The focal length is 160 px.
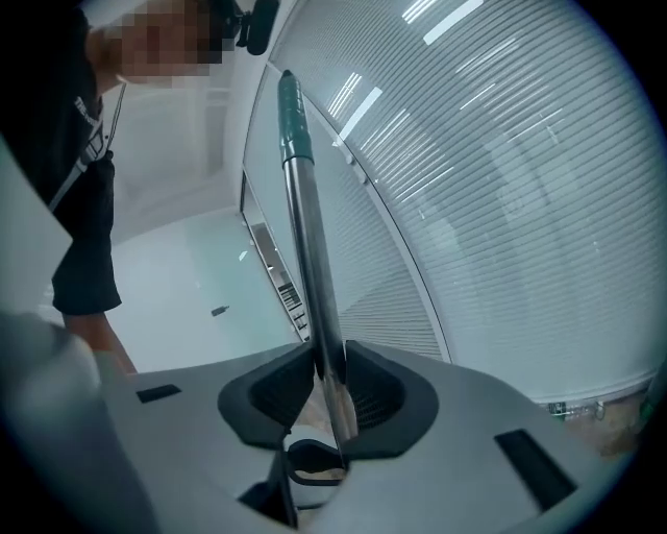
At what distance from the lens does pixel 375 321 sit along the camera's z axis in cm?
77.7

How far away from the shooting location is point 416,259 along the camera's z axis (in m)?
0.509

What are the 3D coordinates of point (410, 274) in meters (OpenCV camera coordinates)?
(0.288, 0.038, 0.547)

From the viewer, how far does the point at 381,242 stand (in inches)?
23.37

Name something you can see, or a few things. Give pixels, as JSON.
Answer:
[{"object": "teal grip", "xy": [292, 110]}]

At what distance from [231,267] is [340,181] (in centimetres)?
200.1

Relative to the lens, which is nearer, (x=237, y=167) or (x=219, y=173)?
(x=237, y=167)

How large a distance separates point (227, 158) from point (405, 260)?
2963 mm

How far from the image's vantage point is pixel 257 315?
197.0 centimetres

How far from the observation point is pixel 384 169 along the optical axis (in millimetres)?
476

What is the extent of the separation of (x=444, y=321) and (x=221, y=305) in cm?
224.9

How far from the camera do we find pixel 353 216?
65.1 cm

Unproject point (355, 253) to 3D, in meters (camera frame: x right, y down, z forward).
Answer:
(0.110, -0.049, 0.721)

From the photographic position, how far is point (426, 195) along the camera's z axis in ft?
1.344

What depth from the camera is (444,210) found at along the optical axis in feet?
1.268

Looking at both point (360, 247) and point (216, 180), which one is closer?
point (360, 247)

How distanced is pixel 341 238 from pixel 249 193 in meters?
1.906

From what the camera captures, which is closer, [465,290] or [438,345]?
[465,290]
